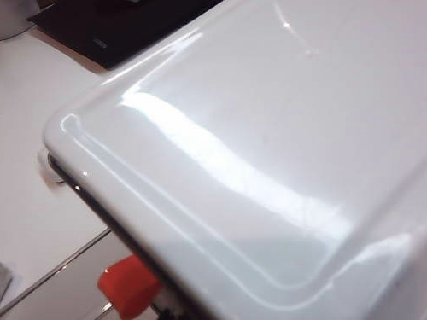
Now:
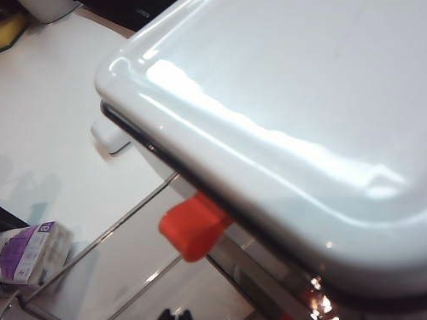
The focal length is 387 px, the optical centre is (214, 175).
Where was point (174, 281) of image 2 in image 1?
out of view
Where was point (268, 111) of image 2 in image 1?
[204, 189]
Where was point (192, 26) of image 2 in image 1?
[143, 90]
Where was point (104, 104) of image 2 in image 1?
[51, 157]
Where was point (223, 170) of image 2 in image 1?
[160, 243]
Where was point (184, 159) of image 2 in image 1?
[126, 226]
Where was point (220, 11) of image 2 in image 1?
[170, 80]
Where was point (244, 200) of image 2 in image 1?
[177, 276]
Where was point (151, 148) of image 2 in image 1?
[95, 208]
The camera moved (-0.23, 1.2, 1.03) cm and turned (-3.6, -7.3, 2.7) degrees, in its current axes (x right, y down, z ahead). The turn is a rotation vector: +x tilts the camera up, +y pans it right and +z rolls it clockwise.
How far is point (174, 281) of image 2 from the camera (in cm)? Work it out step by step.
In image 1: out of view, so can't triangulate
Estimated depth ~ 26.9 cm
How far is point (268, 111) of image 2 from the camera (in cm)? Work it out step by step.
In image 1: (204, 189)
Lens distortion: small
Without the rotation = (204, 189) rotated by (3.6, 7.3, -2.7) degrees = (254, 164)
Shift in y = 164 - 111 = 53 px
Pixels from centre = 164 - 175 = -11 px
Depth = (focal length * move down - pixels from centre * move ahead) / shift = (387 * 1.2 - (-11) * 1.03) / 53 = (464.4 - (-11.33)) / 53 = 475.73 / 53 = 9.0 cm
